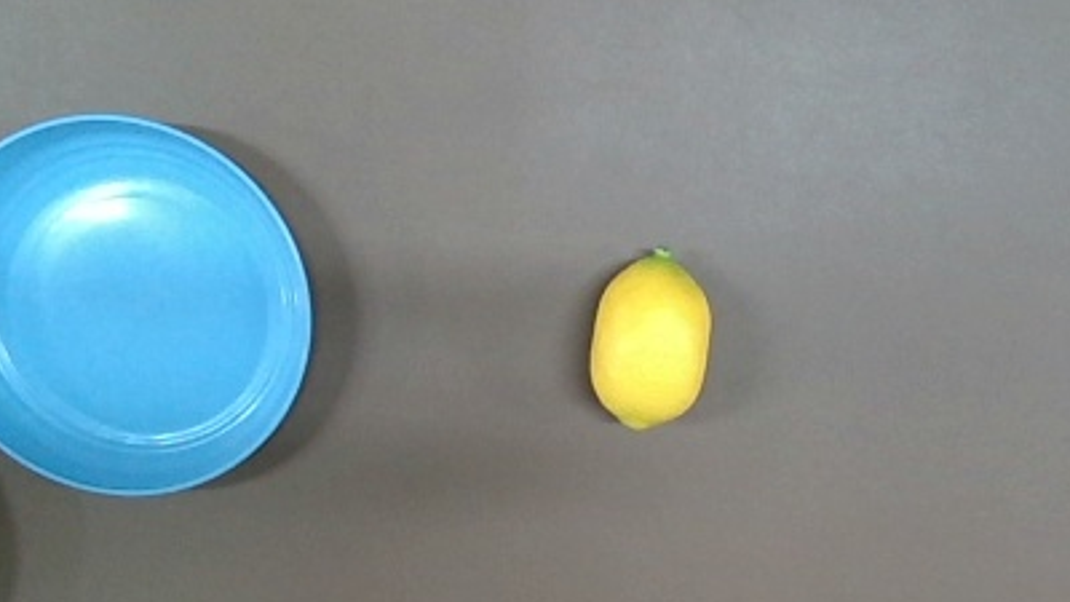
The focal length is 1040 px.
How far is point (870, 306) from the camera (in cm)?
57.0
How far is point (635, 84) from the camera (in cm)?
54.5
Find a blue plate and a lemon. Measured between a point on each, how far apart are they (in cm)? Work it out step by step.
Blue plate: at (116, 306), depth ≈ 54.9 cm
Lemon: at (651, 338), depth ≈ 50.6 cm
Gap across the image ≈ 28.7 cm
Depth gap = 54.9 − 50.6 = 4.3 cm
Total distance = √(gap across the image² + depth gap²) = √(28.7² + 4.3²) = 29.0 cm
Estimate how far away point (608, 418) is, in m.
0.577
